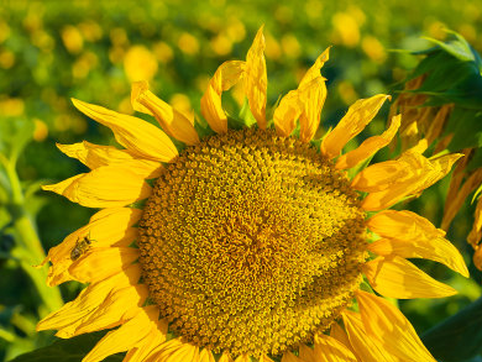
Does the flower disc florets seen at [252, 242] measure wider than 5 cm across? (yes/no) Yes.
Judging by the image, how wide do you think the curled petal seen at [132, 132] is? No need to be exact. 2 cm.
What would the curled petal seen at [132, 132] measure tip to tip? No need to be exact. 7 cm.
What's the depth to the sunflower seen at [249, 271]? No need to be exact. 68 cm.
